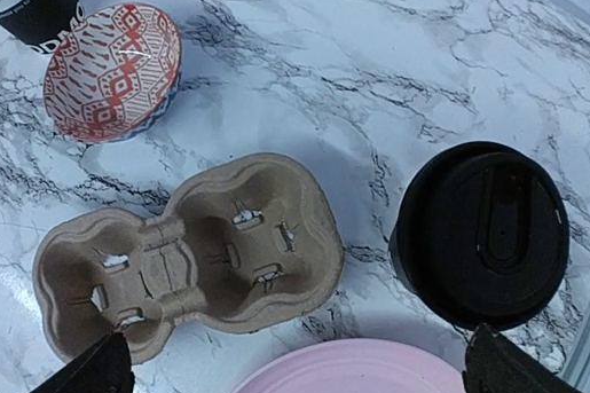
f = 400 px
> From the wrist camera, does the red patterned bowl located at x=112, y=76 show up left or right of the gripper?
The red patterned bowl located at x=112, y=76 lies to the gripper's left.
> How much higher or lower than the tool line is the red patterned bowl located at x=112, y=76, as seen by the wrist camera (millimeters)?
In the end effector frame, the vertical misalignment between the approach axis and the red patterned bowl located at x=112, y=76 is 16 millimetres up.
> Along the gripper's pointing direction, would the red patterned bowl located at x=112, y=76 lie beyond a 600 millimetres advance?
no
